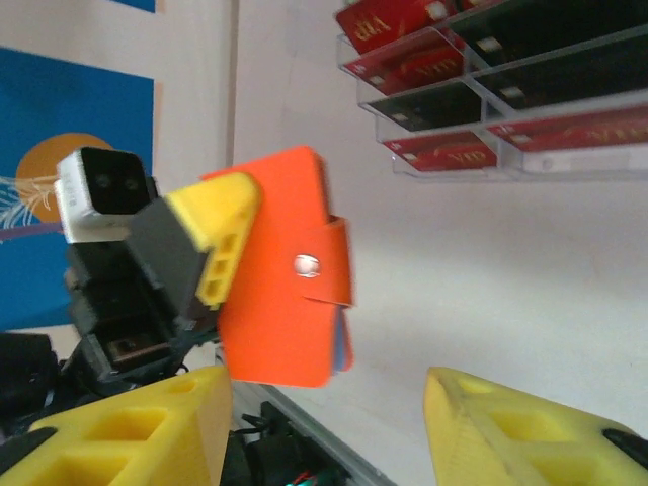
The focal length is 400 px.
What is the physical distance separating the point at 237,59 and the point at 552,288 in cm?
64.7

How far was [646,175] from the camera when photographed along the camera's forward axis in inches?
8.77

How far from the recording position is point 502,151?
270 mm

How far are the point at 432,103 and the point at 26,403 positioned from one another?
30.4 cm

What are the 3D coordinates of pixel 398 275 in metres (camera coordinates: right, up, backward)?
(0.073, -0.032, -0.383)

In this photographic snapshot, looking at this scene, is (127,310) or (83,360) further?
(83,360)

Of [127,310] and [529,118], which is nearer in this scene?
[127,310]

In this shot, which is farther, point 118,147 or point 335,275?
point 118,147

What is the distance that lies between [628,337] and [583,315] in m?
0.03

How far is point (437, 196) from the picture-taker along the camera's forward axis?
34.4 cm

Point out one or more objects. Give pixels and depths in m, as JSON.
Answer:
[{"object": "card holder", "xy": [278, 304], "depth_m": 0.180}]

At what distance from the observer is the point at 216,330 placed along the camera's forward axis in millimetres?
207

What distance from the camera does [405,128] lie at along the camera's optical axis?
326 mm

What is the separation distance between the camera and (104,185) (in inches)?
8.66

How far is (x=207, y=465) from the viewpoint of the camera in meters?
0.08

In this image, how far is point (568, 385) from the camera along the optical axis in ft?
0.84

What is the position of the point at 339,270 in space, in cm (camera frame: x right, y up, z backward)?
(0.7, -1.1, -16.3)

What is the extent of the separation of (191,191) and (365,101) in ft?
0.61
